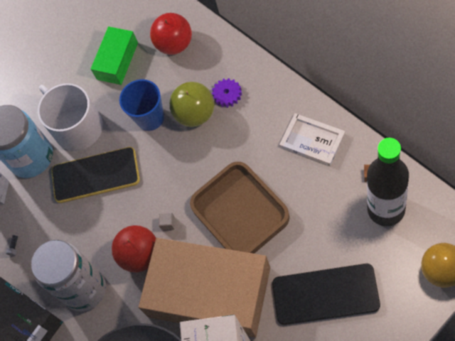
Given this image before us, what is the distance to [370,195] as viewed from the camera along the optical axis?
127.3cm

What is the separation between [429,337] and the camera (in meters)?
1.274

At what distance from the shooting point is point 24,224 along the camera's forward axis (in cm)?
144.9

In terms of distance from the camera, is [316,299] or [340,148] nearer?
[316,299]

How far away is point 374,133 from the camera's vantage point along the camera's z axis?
141.6 centimetres

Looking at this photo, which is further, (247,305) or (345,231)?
(345,231)

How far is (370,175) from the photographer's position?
1227 millimetres

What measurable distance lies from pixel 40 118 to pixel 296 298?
0.517 m

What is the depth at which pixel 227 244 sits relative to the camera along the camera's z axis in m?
1.376

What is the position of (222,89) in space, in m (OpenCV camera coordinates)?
(-0.009, -0.140, 1.479)

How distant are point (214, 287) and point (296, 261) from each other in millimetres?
146

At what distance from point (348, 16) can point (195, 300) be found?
768mm

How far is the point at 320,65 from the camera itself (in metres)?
2.087

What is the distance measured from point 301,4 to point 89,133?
0.667 m

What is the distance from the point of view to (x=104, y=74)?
4.943 feet

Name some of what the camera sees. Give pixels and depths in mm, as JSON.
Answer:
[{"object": "gear", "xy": [229, 96], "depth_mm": 1471}, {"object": "mug", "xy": [67, 113], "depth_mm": 1517}]

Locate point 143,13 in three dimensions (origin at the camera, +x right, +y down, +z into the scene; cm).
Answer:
(-15.4, -29.0, 158.1)

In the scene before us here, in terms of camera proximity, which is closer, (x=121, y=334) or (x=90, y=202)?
(x=121, y=334)
